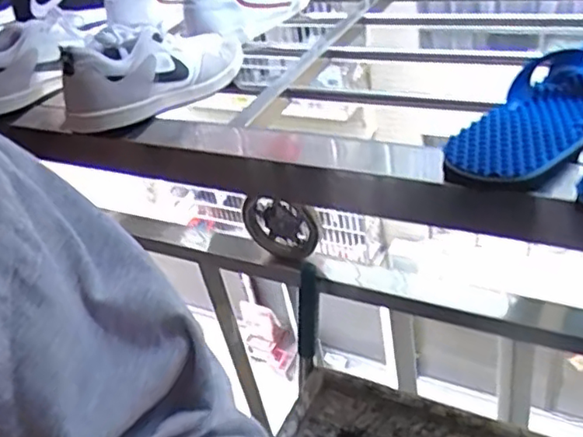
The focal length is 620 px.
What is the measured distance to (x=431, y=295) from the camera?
64.9 cm

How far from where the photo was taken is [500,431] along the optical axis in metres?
0.59

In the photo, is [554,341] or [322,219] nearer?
[554,341]

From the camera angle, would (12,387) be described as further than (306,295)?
No

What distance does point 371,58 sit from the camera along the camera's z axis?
78.7cm

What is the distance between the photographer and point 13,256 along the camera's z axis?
0.760ft

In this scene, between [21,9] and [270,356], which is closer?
[270,356]

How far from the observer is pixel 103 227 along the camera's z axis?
0.29 metres

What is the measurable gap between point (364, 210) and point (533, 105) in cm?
18.0

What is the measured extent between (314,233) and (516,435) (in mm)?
277

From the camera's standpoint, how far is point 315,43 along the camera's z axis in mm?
919

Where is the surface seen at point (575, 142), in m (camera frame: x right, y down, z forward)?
(0.235, -0.063, 0.510)

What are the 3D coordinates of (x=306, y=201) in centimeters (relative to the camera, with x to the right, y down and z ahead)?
(1.5, -1.7, 61.3)

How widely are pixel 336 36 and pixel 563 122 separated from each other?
18.65 inches

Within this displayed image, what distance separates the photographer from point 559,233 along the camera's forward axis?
495 millimetres

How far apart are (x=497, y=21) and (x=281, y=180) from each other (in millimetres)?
420

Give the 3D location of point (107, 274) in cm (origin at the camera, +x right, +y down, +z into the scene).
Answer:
(-8.1, 2.4, 27.2)

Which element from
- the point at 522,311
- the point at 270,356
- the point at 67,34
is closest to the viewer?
the point at 522,311

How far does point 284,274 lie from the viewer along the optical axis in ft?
2.25

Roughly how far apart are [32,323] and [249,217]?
46.2 cm

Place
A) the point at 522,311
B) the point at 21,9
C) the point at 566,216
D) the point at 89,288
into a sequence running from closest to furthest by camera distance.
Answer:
the point at 89,288
the point at 566,216
the point at 522,311
the point at 21,9

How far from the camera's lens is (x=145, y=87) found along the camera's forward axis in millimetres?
688

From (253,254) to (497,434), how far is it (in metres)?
0.31
